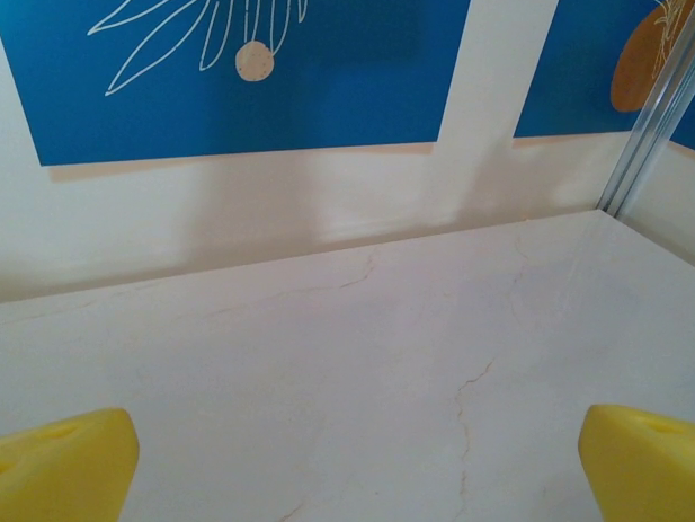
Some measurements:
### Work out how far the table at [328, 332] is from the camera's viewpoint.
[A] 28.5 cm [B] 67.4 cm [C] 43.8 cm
[C] 43.8 cm

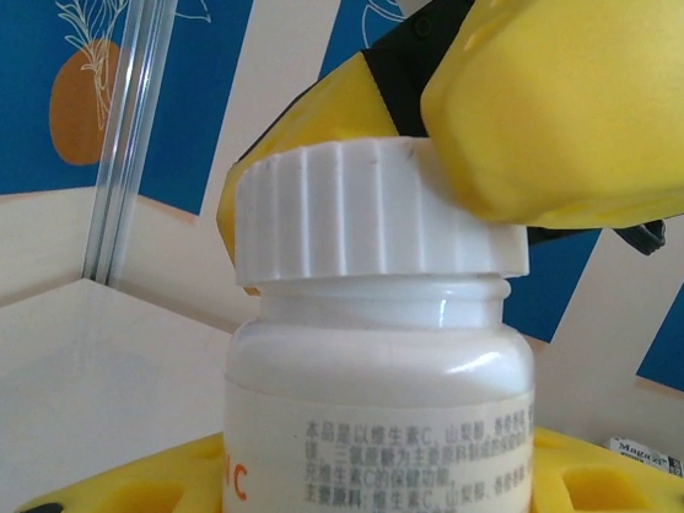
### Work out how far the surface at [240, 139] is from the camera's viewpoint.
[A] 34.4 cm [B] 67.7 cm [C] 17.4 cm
[B] 67.7 cm

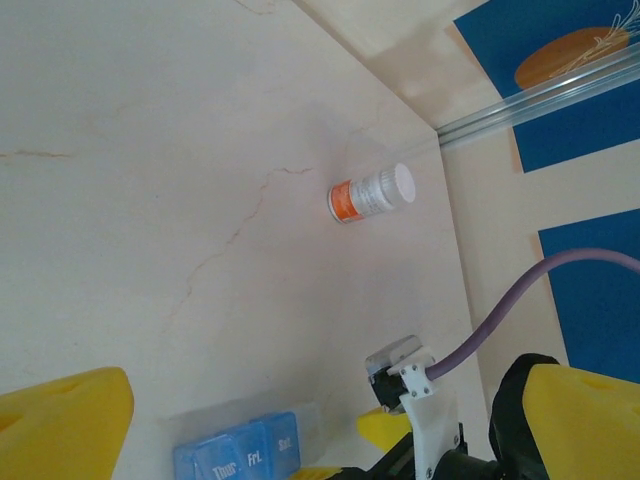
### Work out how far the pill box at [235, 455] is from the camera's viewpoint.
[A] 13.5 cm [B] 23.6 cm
[B] 23.6 cm

